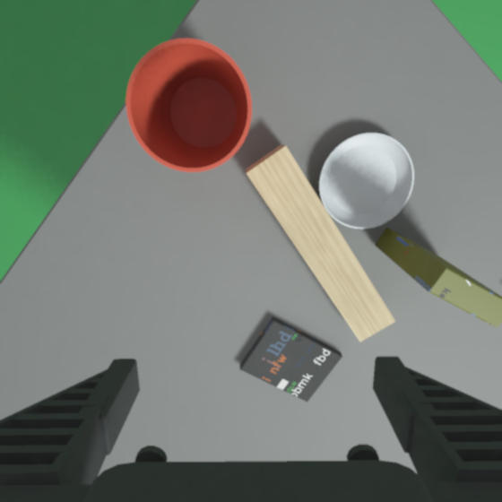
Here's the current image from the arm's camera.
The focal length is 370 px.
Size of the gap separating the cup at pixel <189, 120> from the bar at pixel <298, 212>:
2.1 cm
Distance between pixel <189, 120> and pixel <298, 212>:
10.1 cm
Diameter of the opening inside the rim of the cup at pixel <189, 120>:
5.8 cm
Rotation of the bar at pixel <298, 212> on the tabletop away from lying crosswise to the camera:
56 deg
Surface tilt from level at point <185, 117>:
0 deg
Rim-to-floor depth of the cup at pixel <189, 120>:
8.3 cm
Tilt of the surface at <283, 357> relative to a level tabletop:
0 deg
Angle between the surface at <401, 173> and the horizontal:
42 deg
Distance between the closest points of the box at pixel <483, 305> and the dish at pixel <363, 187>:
0.9 cm
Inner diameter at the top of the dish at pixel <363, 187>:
6.8 cm
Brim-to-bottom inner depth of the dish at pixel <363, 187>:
1.0 cm
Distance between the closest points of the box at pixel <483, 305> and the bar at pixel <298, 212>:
2.0 cm
